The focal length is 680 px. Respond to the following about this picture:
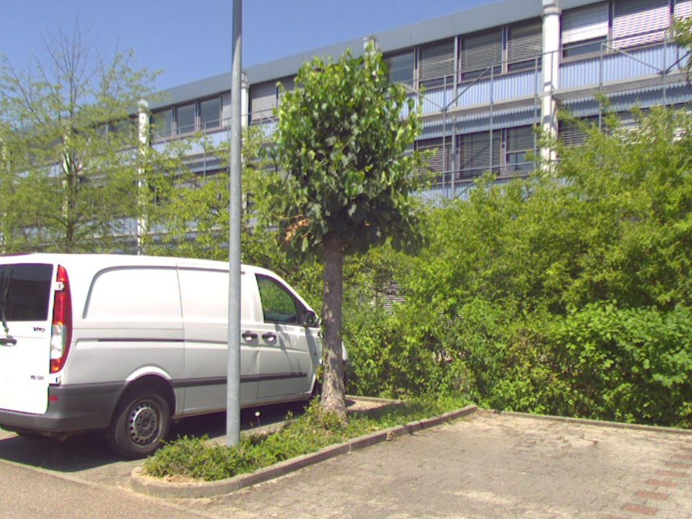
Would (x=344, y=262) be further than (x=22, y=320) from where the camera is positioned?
Yes

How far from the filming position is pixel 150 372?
6087 mm

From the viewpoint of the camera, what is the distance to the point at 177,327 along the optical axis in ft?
21.1

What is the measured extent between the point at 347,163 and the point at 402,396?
431 cm

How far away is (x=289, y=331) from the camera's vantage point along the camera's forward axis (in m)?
8.03

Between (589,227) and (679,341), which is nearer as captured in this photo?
(679,341)

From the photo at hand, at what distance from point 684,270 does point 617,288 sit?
82cm

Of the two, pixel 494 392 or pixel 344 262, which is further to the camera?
pixel 494 392

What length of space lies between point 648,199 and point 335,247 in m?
3.94

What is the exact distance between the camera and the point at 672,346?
7.82 m

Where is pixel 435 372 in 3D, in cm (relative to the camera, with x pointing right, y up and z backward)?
(125, -154, -958)

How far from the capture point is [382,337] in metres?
10.0

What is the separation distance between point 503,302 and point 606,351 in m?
2.86

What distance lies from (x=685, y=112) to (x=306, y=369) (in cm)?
567

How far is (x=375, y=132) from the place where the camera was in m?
6.70

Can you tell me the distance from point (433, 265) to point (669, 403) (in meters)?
4.10

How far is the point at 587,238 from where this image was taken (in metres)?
8.68

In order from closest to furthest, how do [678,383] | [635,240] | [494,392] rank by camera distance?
[678,383], [635,240], [494,392]

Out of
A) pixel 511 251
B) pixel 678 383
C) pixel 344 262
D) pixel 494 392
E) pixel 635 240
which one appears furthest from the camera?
pixel 511 251

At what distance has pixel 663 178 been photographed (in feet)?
29.0

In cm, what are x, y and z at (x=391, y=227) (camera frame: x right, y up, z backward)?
(47, 33, -725)

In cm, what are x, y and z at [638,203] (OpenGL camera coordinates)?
(353, 65, -860)

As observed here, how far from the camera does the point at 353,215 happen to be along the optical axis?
22.4 ft
